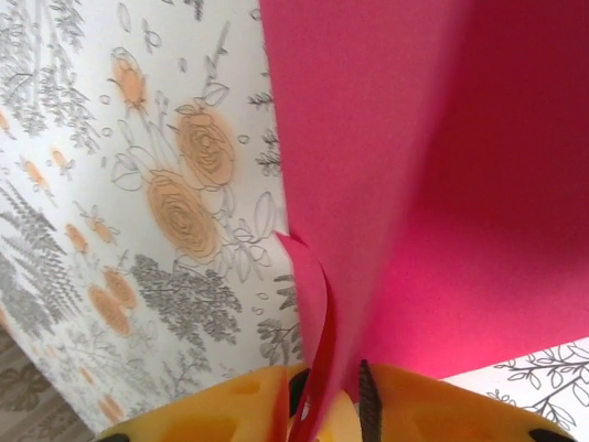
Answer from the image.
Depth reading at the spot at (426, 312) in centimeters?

Approx. 12 centimetres

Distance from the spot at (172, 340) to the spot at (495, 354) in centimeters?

Approx. 19 centimetres

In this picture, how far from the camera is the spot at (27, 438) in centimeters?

Approx. 60 centimetres

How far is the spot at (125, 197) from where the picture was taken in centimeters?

Approx. 20 centimetres

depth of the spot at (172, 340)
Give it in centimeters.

Approx. 25 centimetres

